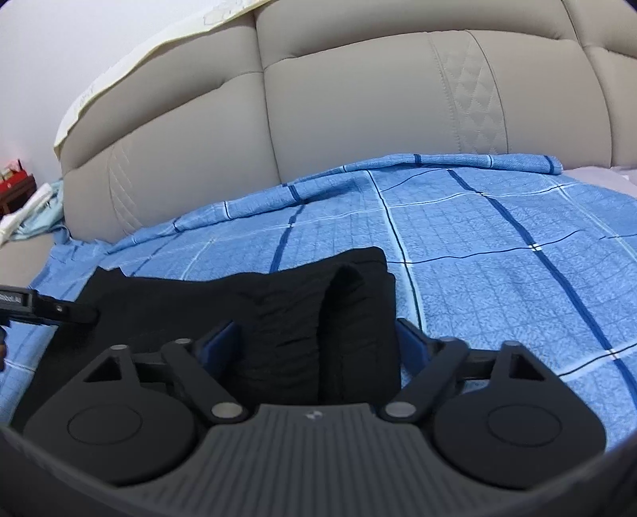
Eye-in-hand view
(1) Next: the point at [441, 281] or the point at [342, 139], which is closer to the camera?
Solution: That's the point at [441, 281].
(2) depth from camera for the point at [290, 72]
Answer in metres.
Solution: 0.438 meters or so.
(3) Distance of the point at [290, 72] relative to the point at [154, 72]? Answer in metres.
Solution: It's about 0.306 meters.
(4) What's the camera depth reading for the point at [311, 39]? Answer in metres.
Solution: 0.420 meters from the camera.
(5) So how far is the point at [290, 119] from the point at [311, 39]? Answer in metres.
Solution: Around 0.156 meters.
